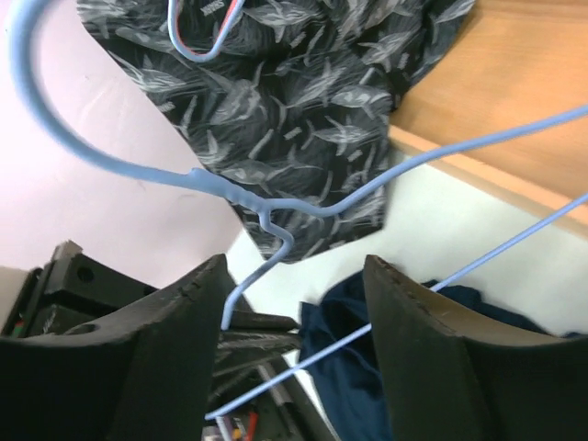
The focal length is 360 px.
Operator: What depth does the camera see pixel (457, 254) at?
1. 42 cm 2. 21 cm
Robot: 1.
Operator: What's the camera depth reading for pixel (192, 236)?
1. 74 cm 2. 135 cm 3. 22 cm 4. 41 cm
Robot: 1.
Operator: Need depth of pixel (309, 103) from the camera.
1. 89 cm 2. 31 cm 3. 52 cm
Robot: 3.
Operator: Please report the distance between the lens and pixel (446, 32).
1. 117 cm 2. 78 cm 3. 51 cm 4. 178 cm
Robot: 3.
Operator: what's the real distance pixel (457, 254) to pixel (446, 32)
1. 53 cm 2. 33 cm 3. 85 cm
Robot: 2.
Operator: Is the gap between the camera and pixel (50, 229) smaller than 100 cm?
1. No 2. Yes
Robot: 2.
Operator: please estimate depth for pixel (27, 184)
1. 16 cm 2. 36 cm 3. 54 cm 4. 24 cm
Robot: 3.
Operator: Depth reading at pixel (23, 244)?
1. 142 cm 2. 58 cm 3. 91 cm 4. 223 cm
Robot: 2.
